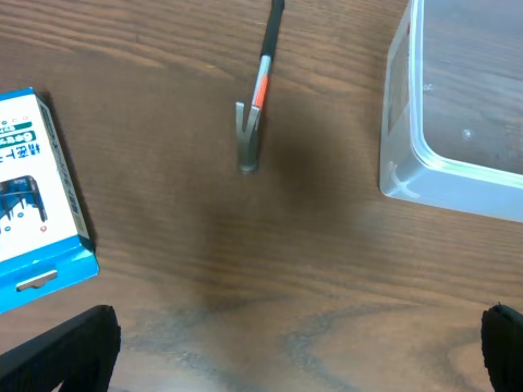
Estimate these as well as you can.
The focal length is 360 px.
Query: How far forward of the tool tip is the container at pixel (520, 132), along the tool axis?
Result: 0.272 meters in the pointing direction.
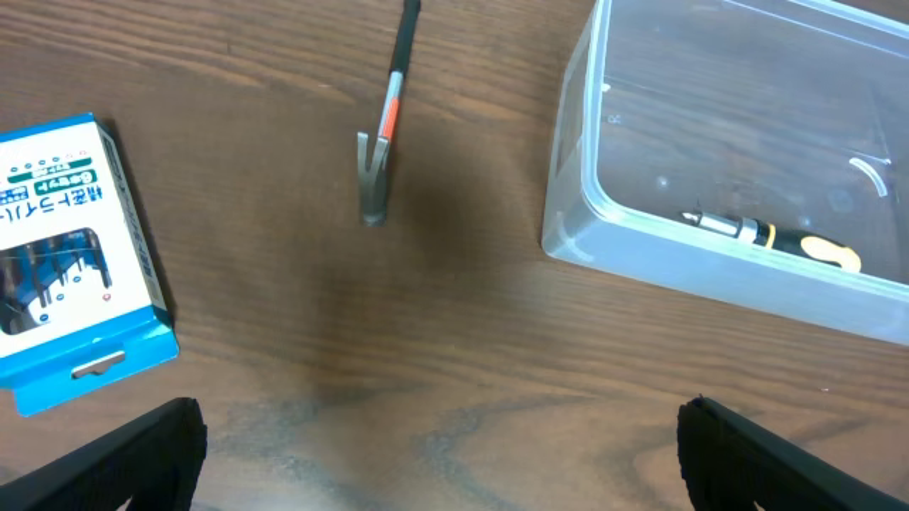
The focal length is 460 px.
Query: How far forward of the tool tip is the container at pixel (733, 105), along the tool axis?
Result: 0.318 meters in the pointing direction.
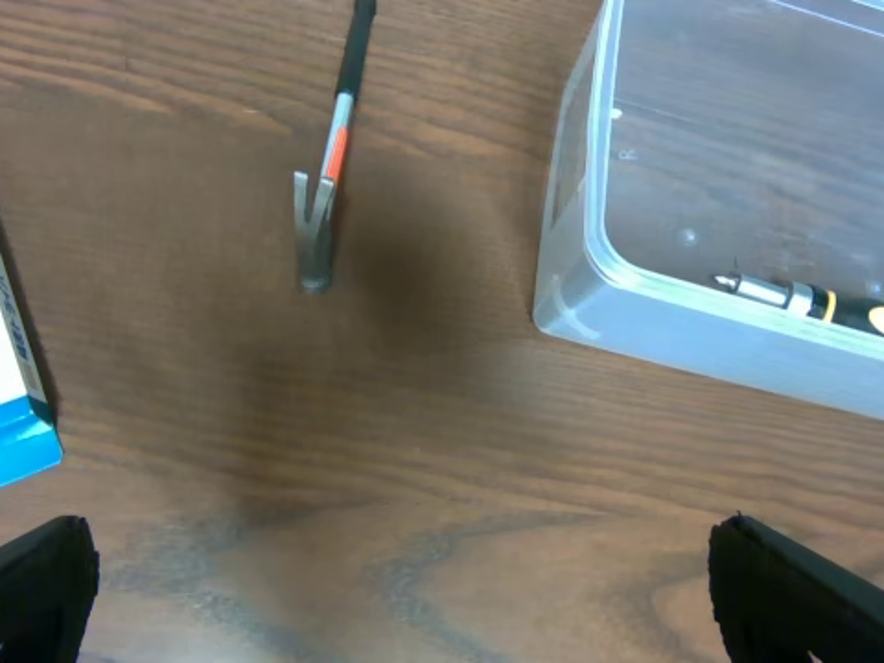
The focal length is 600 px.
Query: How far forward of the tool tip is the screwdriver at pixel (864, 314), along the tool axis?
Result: 0.216 meters in the pointing direction.
